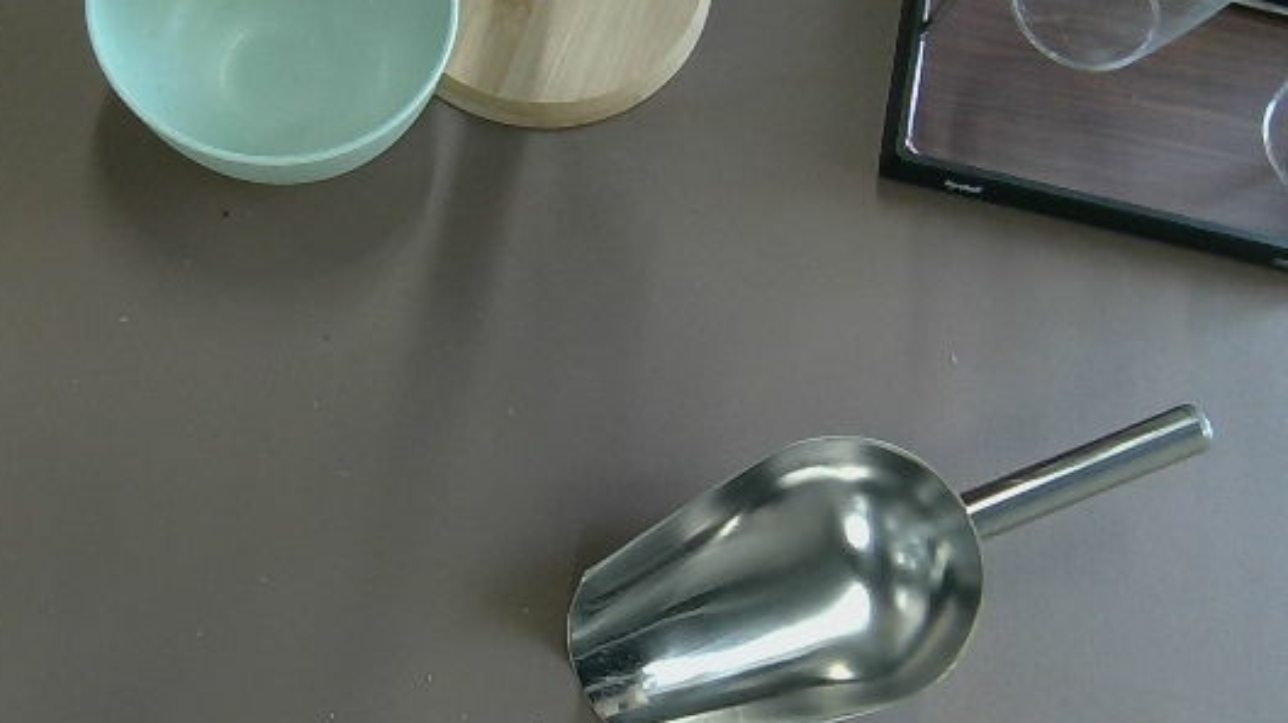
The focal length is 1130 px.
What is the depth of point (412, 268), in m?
0.451
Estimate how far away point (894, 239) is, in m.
0.470
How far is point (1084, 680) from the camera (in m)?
0.436
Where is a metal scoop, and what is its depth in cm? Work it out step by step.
Location: (809, 592)
Edge pixels: (837, 439), (950, 666)
Size in the image = √((950 − 837)² + (666 − 439)²) = 254 px
Physical size ≈ 8.9 cm
Distance from the camera = focal length × physical size / size in the image = 1130 × 8.9 / 254 = 39.6 cm
